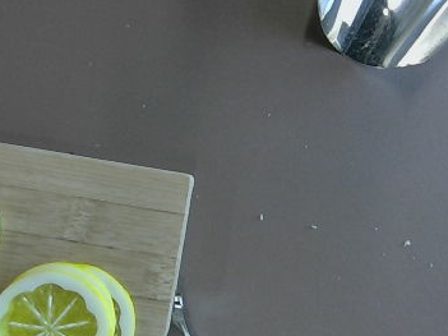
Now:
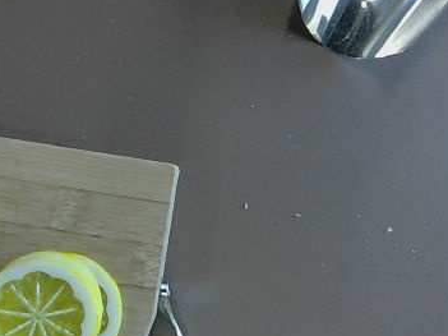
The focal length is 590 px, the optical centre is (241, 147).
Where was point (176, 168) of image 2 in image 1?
[191, 178]
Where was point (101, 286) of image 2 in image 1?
[114, 299]
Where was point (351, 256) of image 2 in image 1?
[368, 269]
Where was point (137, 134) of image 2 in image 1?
[151, 143]
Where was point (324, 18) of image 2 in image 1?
[345, 25]
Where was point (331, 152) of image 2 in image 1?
[348, 163]
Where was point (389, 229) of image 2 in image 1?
[408, 242]
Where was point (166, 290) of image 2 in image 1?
[180, 303]
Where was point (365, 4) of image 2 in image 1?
[387, 12]
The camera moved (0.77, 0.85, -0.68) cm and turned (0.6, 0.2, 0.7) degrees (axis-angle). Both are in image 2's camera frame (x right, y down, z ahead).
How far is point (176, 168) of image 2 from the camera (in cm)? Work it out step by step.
Same point in image 1: (191, 178)
Lens distortion: small
Without the rotation = (191, 178) rotated by (-0.6, -0.2, -0.7) degrees = (189, 185)
Parallax in y = 185 − 168 = 17 px
Pixels from centre = 185 − 147 = 38 px
Depth = (focal length × move down − pixels from centre × move ahead) ÷ parallax = (590 × 0.85 − 38 × (-0.68)) ÷ 17 = (501.5 − (-25.84)) ÷ 17 = 527.34 ÷ 17 = 31.0 cm
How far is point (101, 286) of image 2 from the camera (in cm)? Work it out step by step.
Same point in image 1: (114, 299)
Lens distortion: small
Without the rotation = (114, 299) rotated by (-0.6, -0.2, -0.7) degrees = (113, 307)
Parallax in y = 307 − 286 = 21 px
Pixels from centre = 307 − 147 = 160 px
Depth = (focal length × move down − pixels from centre × move ahead) ÷ parallax = (590 × 0.85 − 160 × (-0.68)) ÷ 21 = (501.5 − (-108.8)) ÷ 21 = 610.3 ÷ 21 = 29.1 cm
